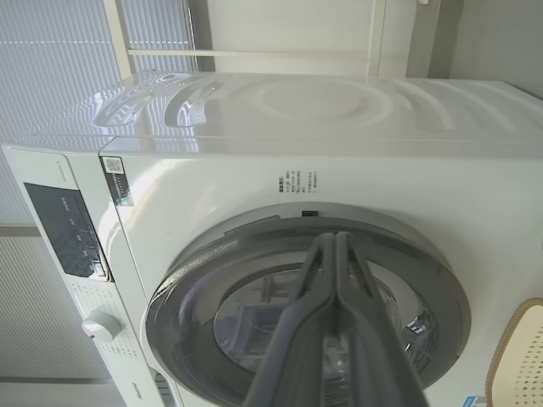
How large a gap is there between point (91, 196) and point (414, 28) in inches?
39.34

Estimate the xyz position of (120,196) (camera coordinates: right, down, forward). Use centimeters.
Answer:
(-17.8, -1.0, 44.2)

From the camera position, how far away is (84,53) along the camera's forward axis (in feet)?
3.656

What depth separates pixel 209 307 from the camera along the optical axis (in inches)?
19.40

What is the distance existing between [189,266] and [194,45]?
87.4cm

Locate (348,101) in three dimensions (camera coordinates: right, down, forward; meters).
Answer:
(0.124, -0.163, 0.536)

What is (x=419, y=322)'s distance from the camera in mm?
479

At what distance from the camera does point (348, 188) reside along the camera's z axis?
1.306ft

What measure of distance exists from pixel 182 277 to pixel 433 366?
0.393m

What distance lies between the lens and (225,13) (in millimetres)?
1029

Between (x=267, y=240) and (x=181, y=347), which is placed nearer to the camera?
(x=267, y=240)

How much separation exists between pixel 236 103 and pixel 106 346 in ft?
1.473

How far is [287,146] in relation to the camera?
406 millimetres

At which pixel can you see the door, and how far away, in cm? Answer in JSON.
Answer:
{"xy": [439, 302], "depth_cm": 42.0}

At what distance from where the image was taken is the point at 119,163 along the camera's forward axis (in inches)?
16.49

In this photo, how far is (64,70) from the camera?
3.760 feet

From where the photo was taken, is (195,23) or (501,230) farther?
(195,23)
